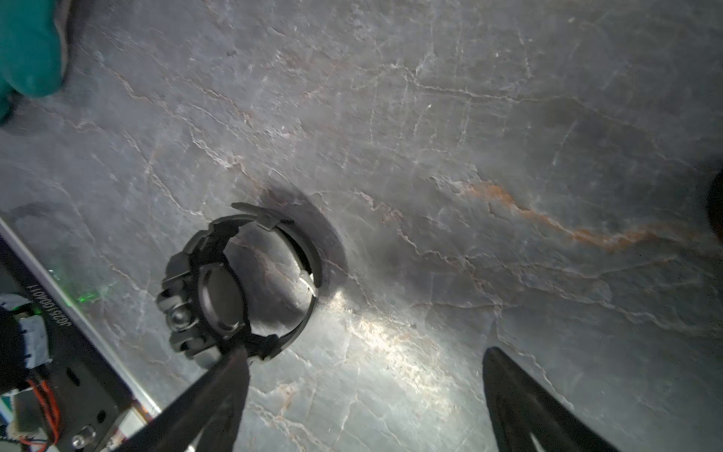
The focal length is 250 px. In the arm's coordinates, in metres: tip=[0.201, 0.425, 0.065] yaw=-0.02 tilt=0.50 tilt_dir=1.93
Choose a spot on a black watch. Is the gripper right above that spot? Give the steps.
Black watch: pixel (202, 300)
Spot straight below the gripper: (382, 316)
Error right in the picture ≈ -0.080 m
Error up in the picture ≈ 0.014 m
Picture right, in the arm's axes = (cos(yaw), sin(yaw)) = (cos(-0.02), sin(-0.02)) = (1.000, -0.020)
Picture up, in the arm's axes = (-sin(yaw), cos(yaw)) = (0.020, 1.000)
Move = error right * picture right + error up * picture up = -0.080 * (1.000, -0.020) + 0.014 * (0.020, 1.000) = (-0.080, 0.016) m
Target = tip + move = (0.201, 0.425) + (-0.080, 0.016) = (0.121, 0.441) m
Length of the move = sqrt((-0.080)^2 + 0.016^2) = 0.082 m
Lined up (within 0.02 m)? 0.082 >= 0.02, so no
